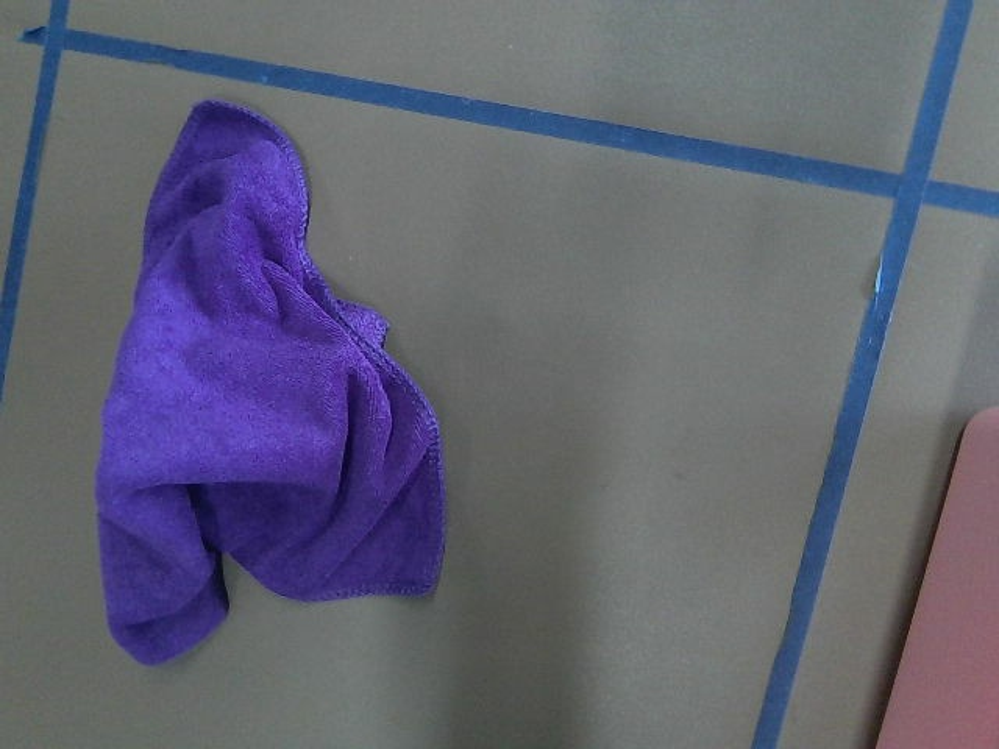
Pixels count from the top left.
What's the actual width across the cloth near (x=267, y=406)? Roughly is fine. Say it as you would aloud.

Eleven centimetres

Can you estimate how long the cloth near (x=267, y=406) is? Roughly is fine. Say it as you would aloud.

Twenty-three centimetres

